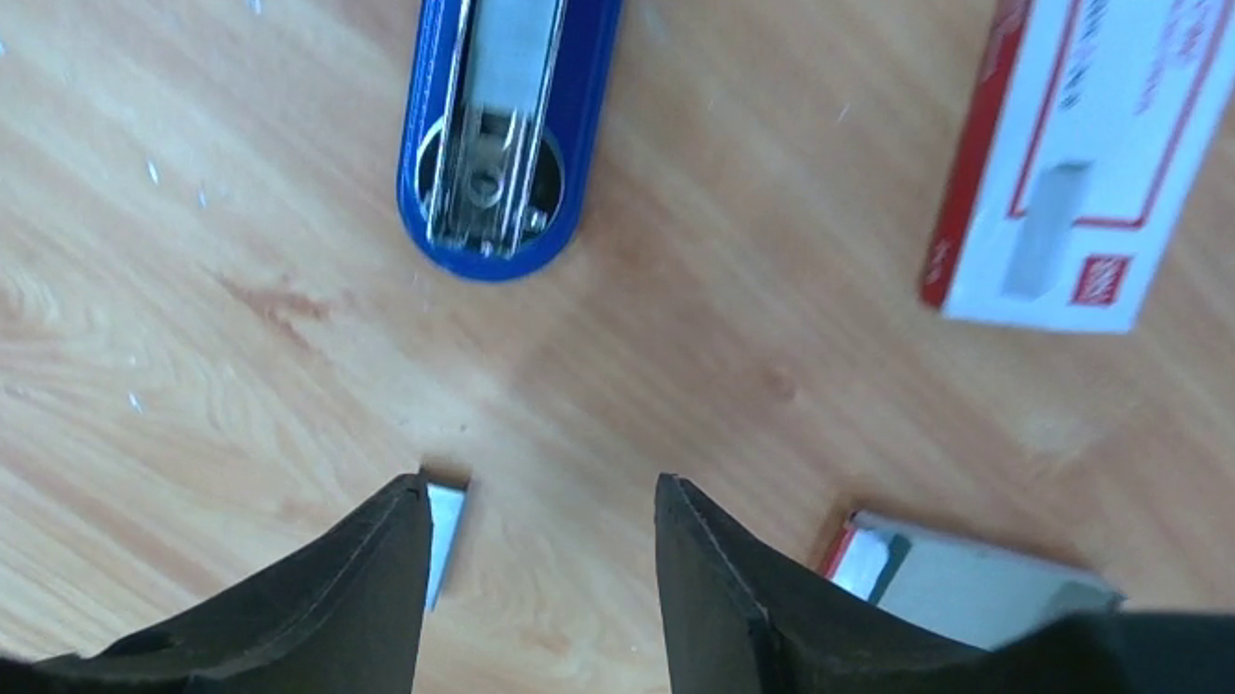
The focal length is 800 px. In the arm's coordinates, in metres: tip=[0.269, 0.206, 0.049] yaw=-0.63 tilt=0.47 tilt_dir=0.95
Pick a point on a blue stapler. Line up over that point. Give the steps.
Blue stapler: at (519, 13)
Spot straight below the gripper: (518, 412)
Offset right in the image ≈ 0.003 m
Offset up in the image ≈ 0.083 m
Image right, in the arm's axes = (cos(yaw), sin(yaw)) = (cos(-0.63), sin(-0.63)) = (0.808, -0.589)
Image up, in the arm's axes = (-sin(yaw), cos(yaw)) = (0.589, 0.808)
Move = offset right · image right + offset up · image up = 0.003 · (0.808, -0.589) + 0.083 · (0.589, 0.808) = (0.051, 0.065) m
Target = tip + move = (0.269, 0.206) + (0.051, 0.065) = (0.320, 0.271) m
Length of the move = √(0.051² + 0.065²) = 0.083 m
Lined up before moving (within 0.02 m)? 0.083 ≥ 0.02, so no
